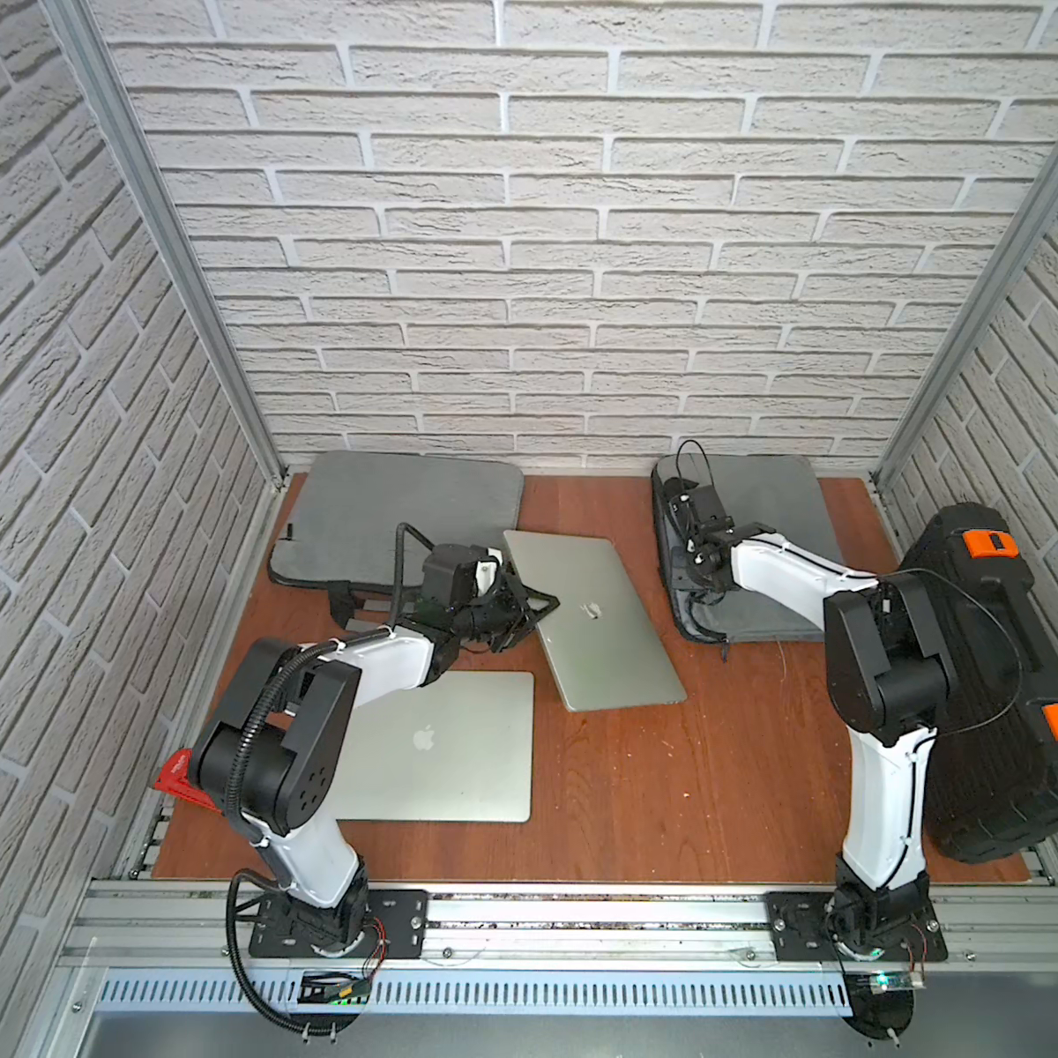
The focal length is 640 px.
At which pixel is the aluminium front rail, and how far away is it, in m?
(98, 941), 0.743 m
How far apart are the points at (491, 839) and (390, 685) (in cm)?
32.6
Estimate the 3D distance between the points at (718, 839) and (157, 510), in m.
0.884
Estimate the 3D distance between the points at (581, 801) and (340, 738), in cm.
44.7
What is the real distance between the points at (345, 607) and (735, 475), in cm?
74.0
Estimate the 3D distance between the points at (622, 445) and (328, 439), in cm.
56.2
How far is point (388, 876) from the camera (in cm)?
79.5
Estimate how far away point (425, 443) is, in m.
1.226
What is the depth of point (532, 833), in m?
0.829
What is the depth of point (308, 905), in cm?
63.3
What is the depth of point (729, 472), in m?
1.219
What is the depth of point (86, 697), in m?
0.764
